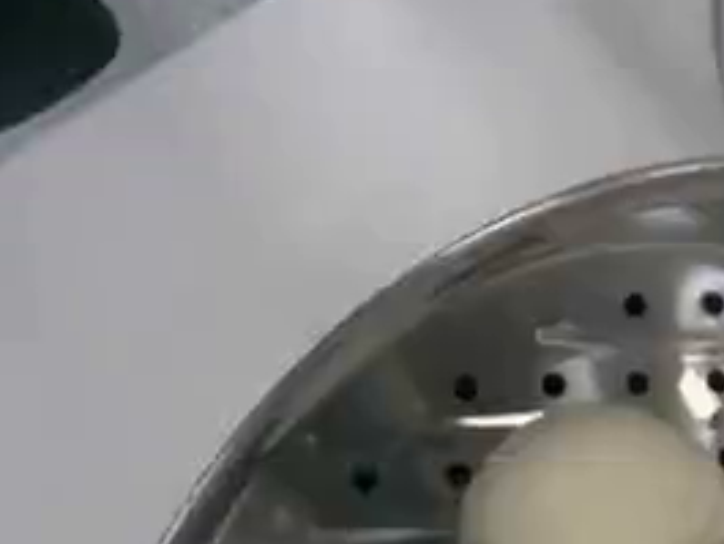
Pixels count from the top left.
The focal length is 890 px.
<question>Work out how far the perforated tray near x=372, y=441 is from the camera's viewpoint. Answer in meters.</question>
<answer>0.235 m</answer>
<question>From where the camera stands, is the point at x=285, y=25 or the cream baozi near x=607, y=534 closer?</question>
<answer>the cream baozi near x=607, y=534</answer>
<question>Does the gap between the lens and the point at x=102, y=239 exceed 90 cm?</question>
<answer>no</answer>
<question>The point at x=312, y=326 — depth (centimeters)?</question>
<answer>39.3 cm</answer>
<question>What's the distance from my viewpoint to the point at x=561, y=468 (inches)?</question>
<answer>7.5 in</answer>
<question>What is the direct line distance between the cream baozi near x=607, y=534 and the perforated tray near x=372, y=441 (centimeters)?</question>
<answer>7.5 cm</answer>
